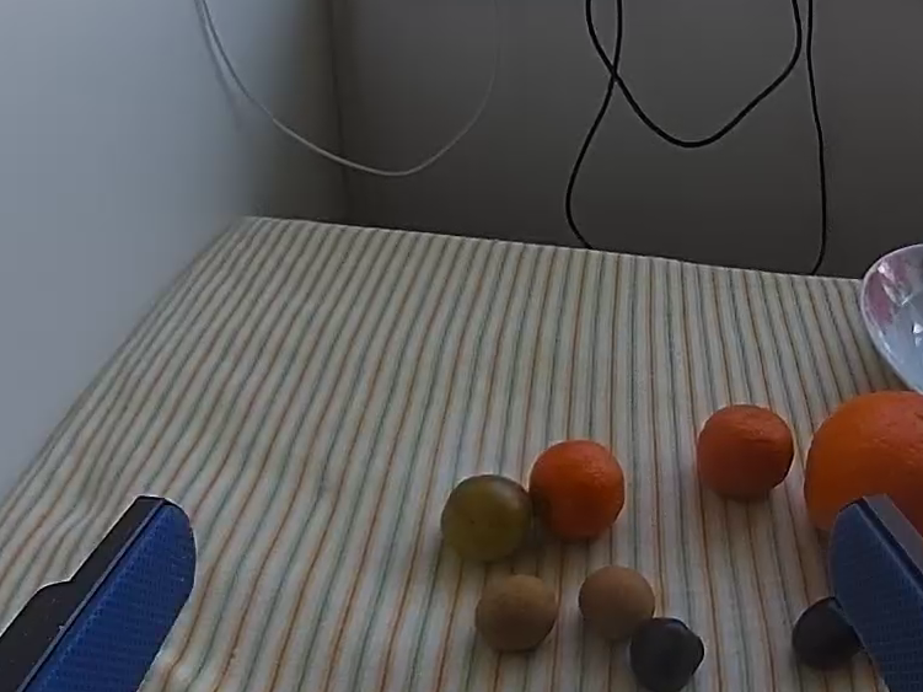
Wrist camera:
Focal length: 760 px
Quick check: the greenish round fruit wider than 1 centimetre? Write 1 for yes and 0 for no. -> 1
